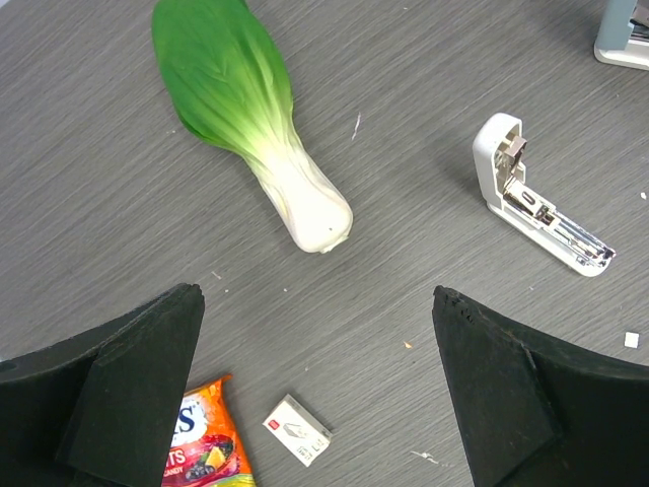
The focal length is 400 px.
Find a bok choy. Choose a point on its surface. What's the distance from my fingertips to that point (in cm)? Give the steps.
Where the fingertips would meet: at (316, 294), depth ≈ 14.9 cm
Bok choy: at (224, 73), depth ≈ 30.5 cm
Forward = object depth - fingertip depth = 30.5 - 14.9 = 15.6 cm
Right of the fingertips ≈ -7.4 cm
Down from the fingertips ≈ -15.1 cm
Total distance = √(forward² + right² + down²) = √(15.6² + (-7.4)² + (-15.1)²) = 22.9 cm
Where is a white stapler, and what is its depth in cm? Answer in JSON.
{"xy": [499, 144], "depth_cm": 22.8}
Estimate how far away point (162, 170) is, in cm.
38.2
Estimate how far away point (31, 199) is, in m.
0.404
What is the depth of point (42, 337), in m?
0.398
